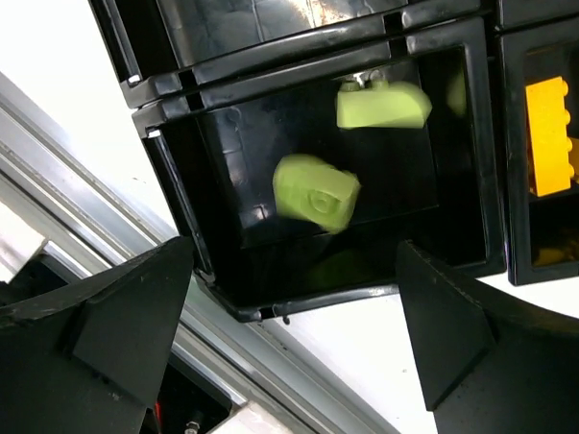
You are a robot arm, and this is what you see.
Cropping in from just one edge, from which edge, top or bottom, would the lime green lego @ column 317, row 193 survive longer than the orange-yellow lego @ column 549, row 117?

Top.

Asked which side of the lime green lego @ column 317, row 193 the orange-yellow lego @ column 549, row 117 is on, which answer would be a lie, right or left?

Left.

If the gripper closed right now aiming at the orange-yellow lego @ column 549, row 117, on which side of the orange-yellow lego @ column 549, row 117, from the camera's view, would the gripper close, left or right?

Left.

